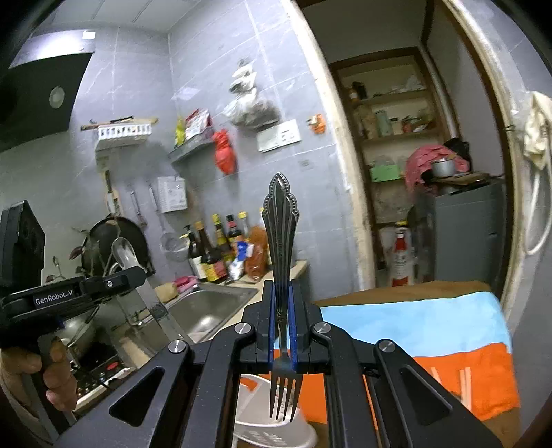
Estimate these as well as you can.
**Question:** What's the depth of the spot at pixel (362,268) in this frame?
**Answer:** The z-distance from the camera to the spot at pixel (362,268) is 30.3 inches.

**Question:** If you measured from the camera, would the spot at pixel (249,91) or the spot at pixel (257,195) be closer?
**Answer:** Depth-wise, of the spot at pixel (249,91) and the spot at pixel (257,195), the nearer is the spot at pixel (249,91).

**Question:** Is the spot at pixel (257,144) more than 80 inches from where the picture was taken?
**Answer:** no

**Question:** Estimate depth: the spot at pixel (329,164).
**Answer:** The z-distance from the camera to the spot at pixel (329,164) is 27.5 inches.

